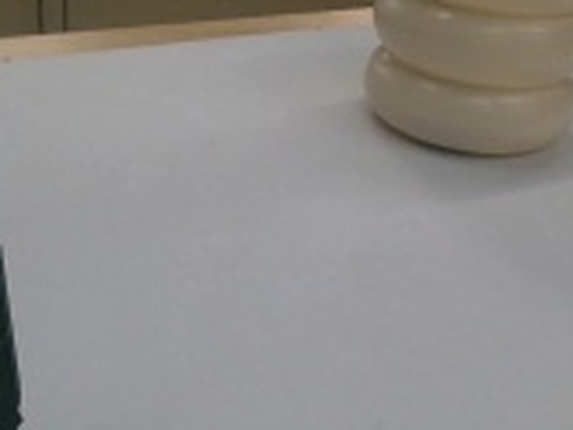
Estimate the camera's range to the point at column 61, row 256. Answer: 25.9 cm
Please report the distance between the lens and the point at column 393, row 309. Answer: 24.5 cm
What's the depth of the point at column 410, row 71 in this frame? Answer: 34.9 cm
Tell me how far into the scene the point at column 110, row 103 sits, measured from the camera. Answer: 37.7 cm
